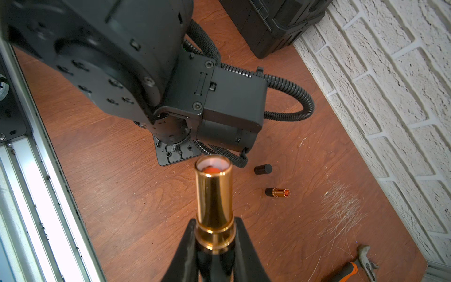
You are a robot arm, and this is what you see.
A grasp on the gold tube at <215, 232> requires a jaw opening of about 0.6 inches.
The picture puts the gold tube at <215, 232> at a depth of 2.7 inches.
